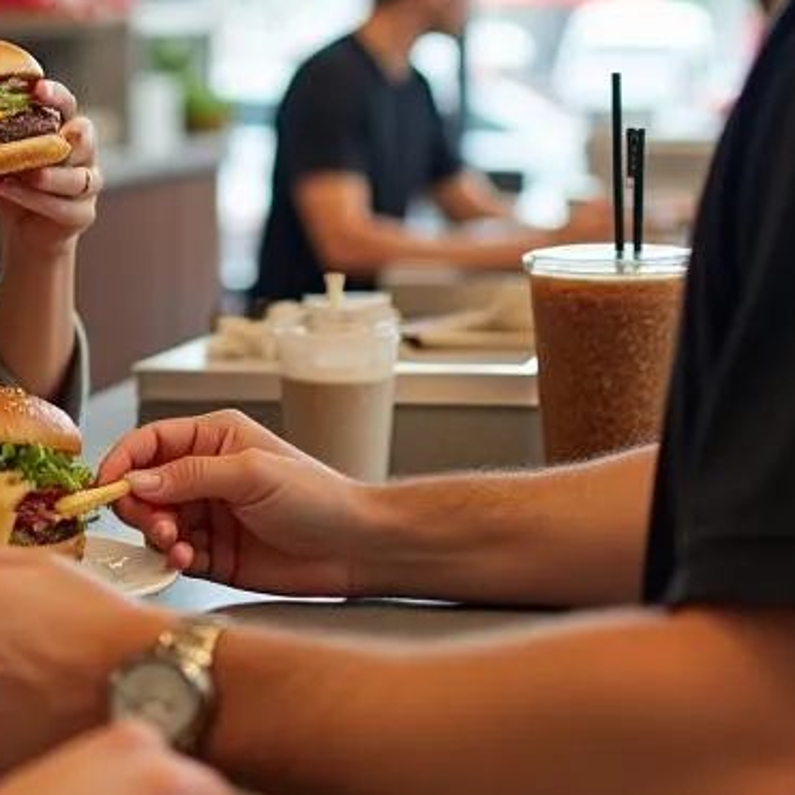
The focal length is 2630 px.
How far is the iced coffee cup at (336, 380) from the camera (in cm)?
230.7
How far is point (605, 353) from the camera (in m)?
2.166
